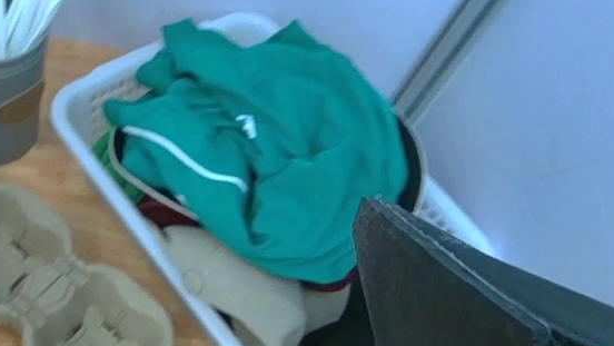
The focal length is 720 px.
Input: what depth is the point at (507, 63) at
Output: 71.0 cm.
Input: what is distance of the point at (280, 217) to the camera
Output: 51.4 cm.
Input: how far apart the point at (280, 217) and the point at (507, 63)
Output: 31.0 cm.
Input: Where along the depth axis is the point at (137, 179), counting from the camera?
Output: 56.8 cm.
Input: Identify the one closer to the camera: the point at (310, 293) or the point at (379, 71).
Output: The point at (310, 293).
